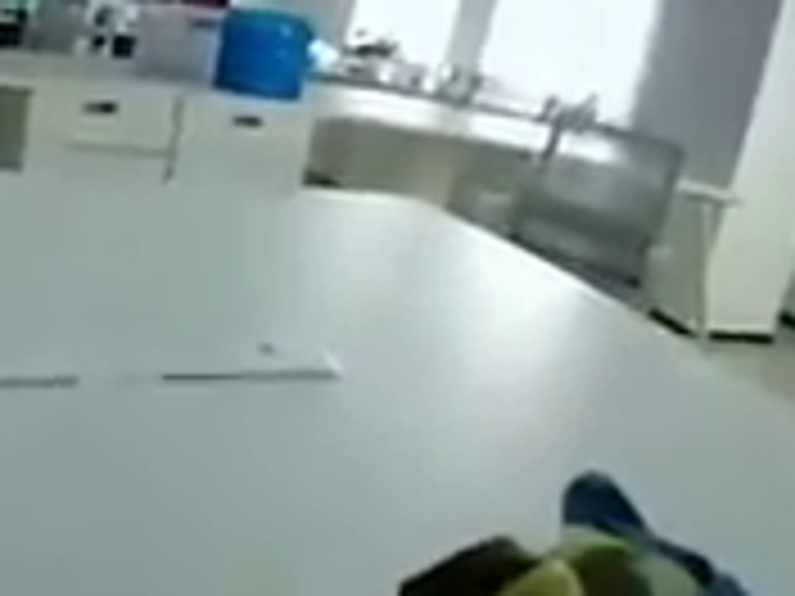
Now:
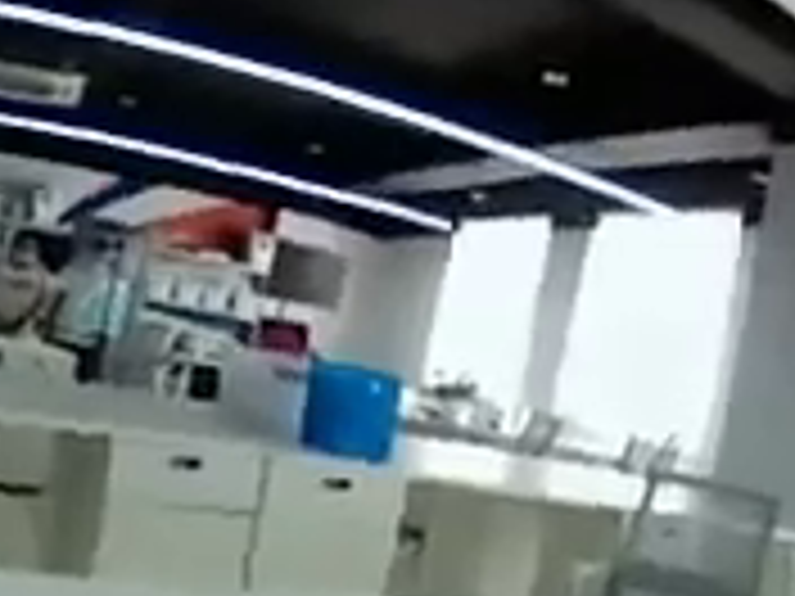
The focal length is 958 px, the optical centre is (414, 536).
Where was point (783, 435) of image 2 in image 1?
[701, 100]
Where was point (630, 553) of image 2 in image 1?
[537, 187]
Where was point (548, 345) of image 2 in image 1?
[476, 10]
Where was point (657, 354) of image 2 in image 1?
[584, 23]
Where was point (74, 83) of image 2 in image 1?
out of view
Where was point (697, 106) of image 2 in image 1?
out of view
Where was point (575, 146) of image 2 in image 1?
out of view
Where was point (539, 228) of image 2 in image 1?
out of view
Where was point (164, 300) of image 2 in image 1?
out of view
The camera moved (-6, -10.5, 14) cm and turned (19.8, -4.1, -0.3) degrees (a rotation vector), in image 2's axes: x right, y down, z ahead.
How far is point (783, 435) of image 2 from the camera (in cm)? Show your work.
In image 1: (701, 100)
Lens distortion: too large to triangulate
Estimated depth ≈ 421.7 cm
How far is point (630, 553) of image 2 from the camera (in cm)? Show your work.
In image 1: (537, 187)
Lens distortion: too large to triangulate
Estimated depth ≈ 297.5 cm
